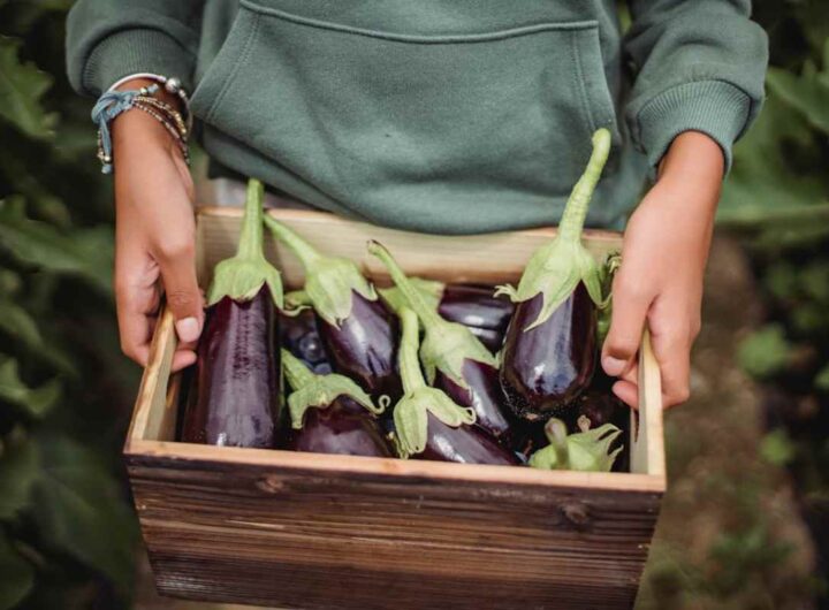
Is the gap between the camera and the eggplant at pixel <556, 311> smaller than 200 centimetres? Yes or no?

Yes

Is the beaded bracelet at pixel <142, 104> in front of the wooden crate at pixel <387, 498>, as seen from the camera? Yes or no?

No

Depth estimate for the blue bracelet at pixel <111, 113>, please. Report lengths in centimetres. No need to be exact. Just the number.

100

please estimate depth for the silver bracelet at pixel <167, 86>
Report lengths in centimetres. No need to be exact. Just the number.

103

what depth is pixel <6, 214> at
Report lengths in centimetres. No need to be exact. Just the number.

105

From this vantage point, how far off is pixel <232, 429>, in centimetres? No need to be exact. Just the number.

90

